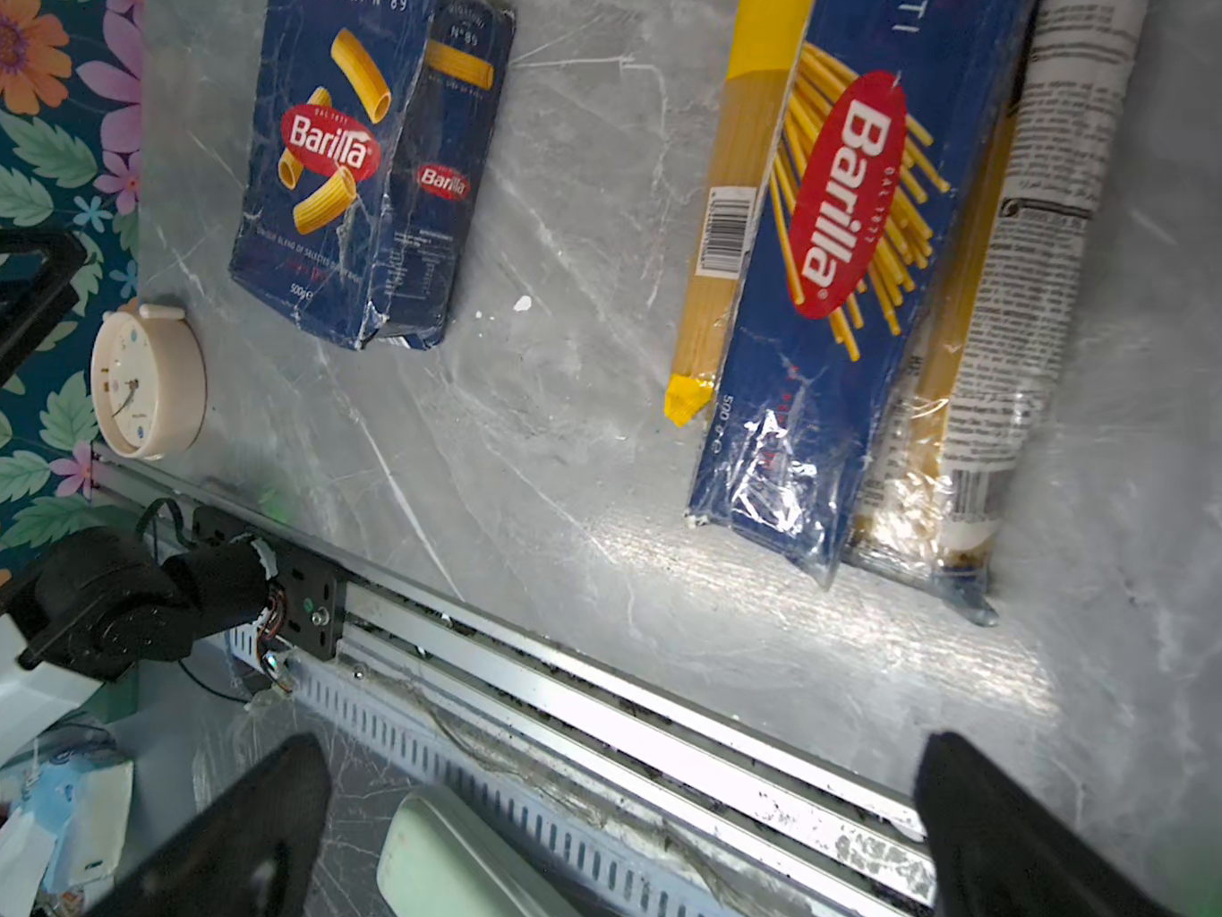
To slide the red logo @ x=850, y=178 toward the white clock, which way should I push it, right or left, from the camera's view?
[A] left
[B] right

A

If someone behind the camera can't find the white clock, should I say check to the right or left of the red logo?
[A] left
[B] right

A

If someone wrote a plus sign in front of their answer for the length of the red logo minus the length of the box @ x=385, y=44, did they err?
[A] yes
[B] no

A

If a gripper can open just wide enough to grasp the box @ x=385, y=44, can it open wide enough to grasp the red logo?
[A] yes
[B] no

A

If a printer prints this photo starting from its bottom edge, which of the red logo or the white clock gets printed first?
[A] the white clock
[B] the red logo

A

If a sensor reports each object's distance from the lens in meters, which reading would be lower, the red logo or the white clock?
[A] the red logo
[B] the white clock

A

